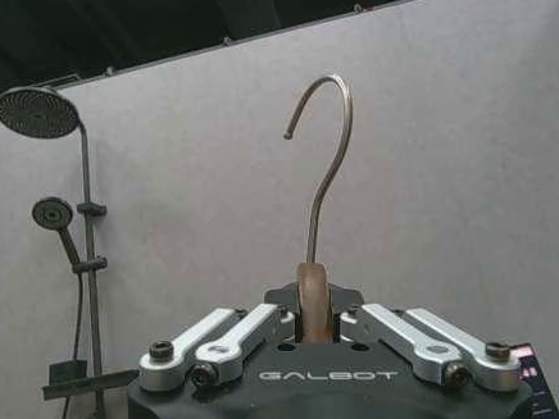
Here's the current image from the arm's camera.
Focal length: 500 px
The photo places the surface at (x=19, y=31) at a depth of 12.1 feet.
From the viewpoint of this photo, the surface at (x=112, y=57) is 15.4 feet away.
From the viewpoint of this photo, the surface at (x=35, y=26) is 12.3 feet away.
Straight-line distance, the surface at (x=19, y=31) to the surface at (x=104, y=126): 8.2 feet.
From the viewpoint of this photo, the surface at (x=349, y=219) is 5.2 feet away.
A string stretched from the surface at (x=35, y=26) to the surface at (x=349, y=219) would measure 10.9 feet.
